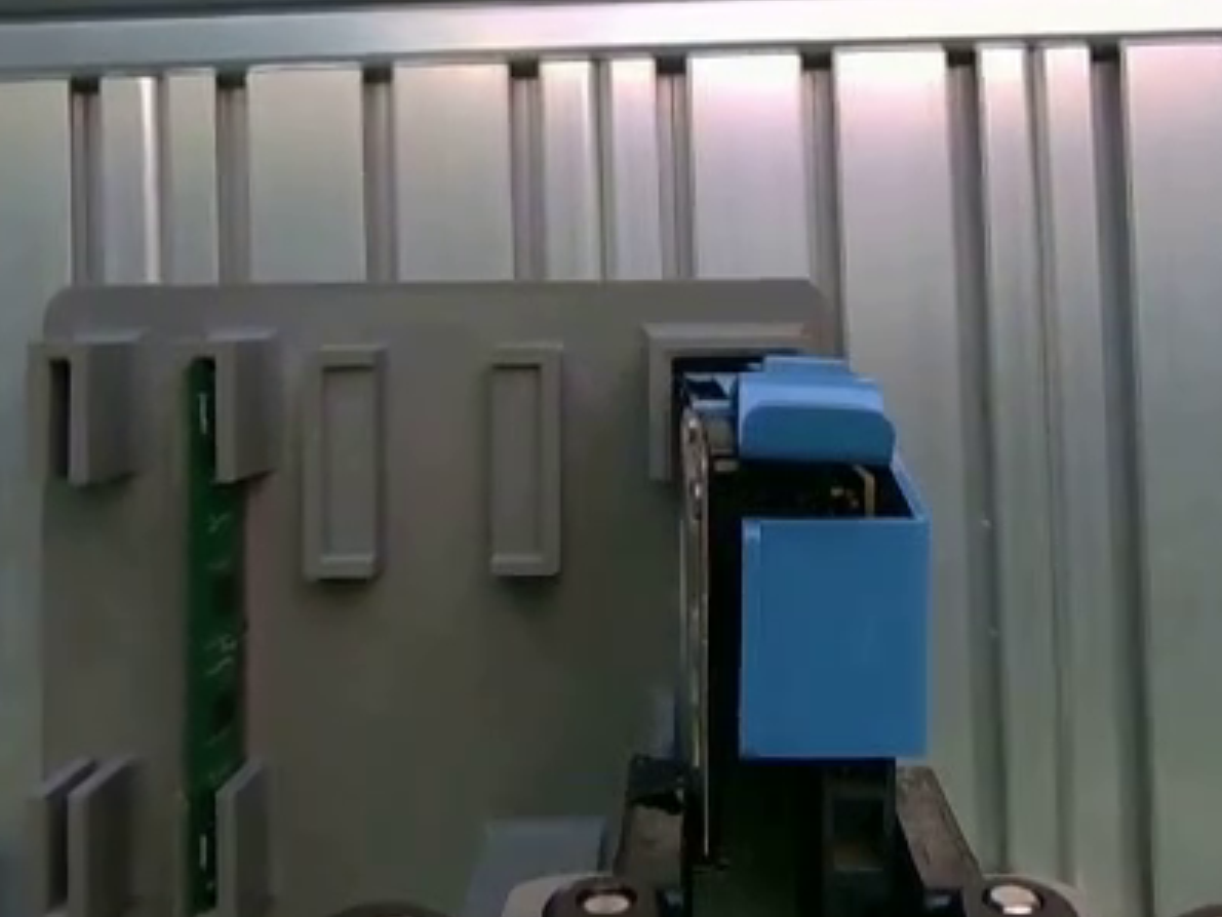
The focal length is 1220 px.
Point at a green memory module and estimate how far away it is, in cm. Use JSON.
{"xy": [213, 506], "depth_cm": 30.0}
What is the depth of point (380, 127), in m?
0.330
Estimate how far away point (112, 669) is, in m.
0.314
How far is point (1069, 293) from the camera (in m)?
0.332
